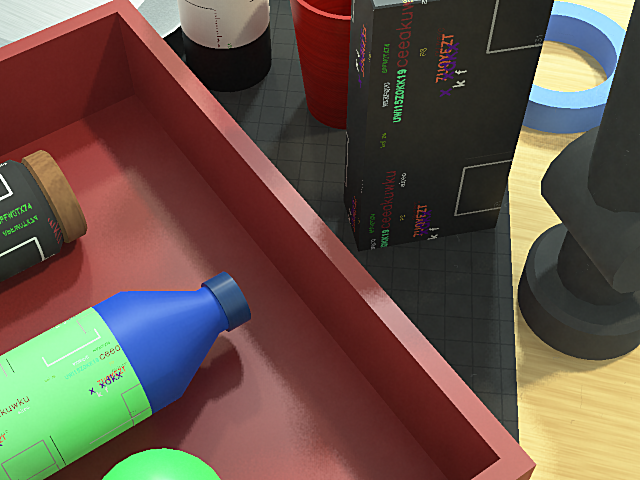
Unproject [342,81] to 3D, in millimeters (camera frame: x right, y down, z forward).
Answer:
(14, -99, 585)

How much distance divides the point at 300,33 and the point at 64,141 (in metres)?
0.173

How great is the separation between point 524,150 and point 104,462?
329 mm

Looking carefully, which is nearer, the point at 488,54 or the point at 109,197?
the point at 488,54

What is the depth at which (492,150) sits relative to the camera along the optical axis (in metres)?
0.517

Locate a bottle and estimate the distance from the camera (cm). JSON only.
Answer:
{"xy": [106, 372], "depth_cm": 45.2}

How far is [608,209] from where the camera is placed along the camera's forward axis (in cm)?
44.8

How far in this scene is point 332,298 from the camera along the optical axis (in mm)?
500

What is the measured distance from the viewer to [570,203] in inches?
18.38

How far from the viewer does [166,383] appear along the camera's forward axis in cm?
46.7

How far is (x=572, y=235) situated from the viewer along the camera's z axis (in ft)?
1.572

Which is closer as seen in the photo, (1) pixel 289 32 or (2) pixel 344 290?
(2) pixel 344 290

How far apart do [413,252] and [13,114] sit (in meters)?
0.265

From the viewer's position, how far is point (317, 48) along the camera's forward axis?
56.7 centimetres

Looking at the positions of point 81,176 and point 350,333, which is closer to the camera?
point 350,333

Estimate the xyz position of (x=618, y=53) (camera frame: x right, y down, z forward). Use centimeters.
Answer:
(20.2, -12.6, 63.8)

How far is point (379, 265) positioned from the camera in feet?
1.850

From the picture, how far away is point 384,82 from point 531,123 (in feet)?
0.662
